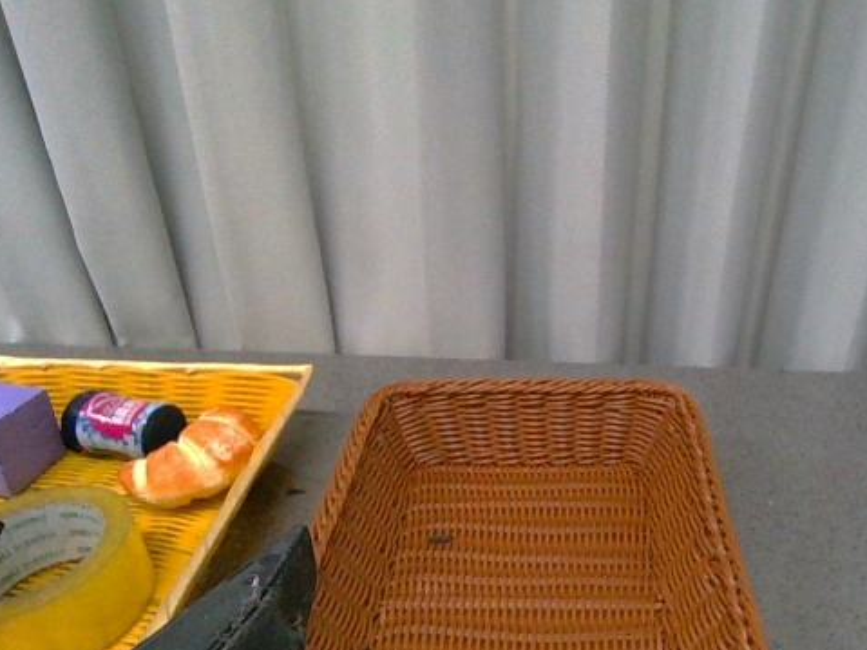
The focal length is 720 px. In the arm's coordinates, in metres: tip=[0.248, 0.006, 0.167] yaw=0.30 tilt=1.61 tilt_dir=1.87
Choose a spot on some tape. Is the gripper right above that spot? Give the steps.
Tape: pixel (49, 598)
Going straight down, the gripper lands: below the image
Offset right in the image ≈ -0.274 m
Offset up in the image ≈ 0.204 m
Image right, in the arm's axes = (cos(yaw), sin(yaw)) = (cos(0.30), sin(0.30)) = (0.955, 0.296)
Image up, in the arm's axes = (-sin(yaw), cos(yaw)) = (-0.296, 0.955)
Move = offset right * image right + offset up * image up = -0.274 * (0.955, 0.296) + 0.204 * (-0.296, 0.955) = (-0.322, 0.114) m
New position = tip + move = (0.248, 0.006) + (-0.322, 0.114) = (-0.074, 0.120) m
Length of the move = sqrt((-0.322)^2 + 0.114^2) = 0.342 m
Lined up (within 0.02 m)? 0.342 >= 0.02, so no
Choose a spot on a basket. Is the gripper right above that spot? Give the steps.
Basket: pixel (348, 520)
Going straight down, the gripper lands: below the image
Offset right in the image ≈ -0.128 m
Offset up in the image ≈ 0.269 m
Image right, in the arm's axes = (cos(yaw), sin(yaw)) = (cos(0.30), sin(0.30)) = (0.955, 0.296)
Image up, in the arm's axes = (-sin(yaw), cos(yaw)) = (-0.296, 0.955)
Move = offset right * image right + offset up * image up = -0.128 * (0.955, 0.296) + 0.269 * (-0.296, 0.955) = (-0.202, 0.219) m
New position = tip + move = (0.248, 0.006) + (-0.202, 0.219) = (0.046, 0.225) m
Length of the move = sqrt((-0.202)^2 + 0.219^2) = 0.298 m
Lined up (within 0.02 m)? 0.298 >= 0.02, so no
